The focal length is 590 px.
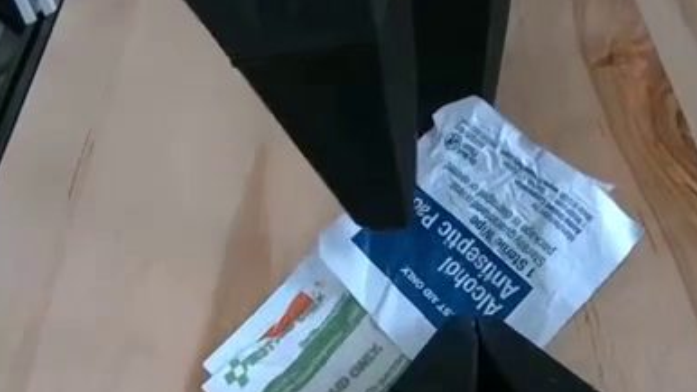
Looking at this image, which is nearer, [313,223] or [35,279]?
[313,223]

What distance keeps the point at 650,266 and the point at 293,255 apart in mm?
73

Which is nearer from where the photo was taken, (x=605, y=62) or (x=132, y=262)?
(x=605, y=62)

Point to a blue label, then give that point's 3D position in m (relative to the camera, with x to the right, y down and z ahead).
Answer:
(457,270), at (0.020, 0.014, 0.105)

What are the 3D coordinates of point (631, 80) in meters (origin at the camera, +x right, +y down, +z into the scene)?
(0.057, -0.023, 0.113)

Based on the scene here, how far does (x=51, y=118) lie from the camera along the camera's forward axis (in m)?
0.21

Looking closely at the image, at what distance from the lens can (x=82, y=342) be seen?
0.15 m

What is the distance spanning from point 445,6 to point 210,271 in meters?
0.08

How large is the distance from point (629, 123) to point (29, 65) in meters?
0.21

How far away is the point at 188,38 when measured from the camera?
19.3 centimetres

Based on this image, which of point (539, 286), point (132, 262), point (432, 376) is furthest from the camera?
point (132, 262)

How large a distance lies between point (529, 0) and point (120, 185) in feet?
0.39

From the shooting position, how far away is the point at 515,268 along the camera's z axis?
0.330 ft

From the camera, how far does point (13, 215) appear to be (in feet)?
0.62

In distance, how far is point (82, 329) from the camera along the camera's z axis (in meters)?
0.15

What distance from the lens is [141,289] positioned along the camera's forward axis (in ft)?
0.48

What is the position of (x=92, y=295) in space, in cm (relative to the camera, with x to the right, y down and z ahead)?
(-6.3, 2.5, 15.4)

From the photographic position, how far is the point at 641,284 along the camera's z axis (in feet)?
0.30
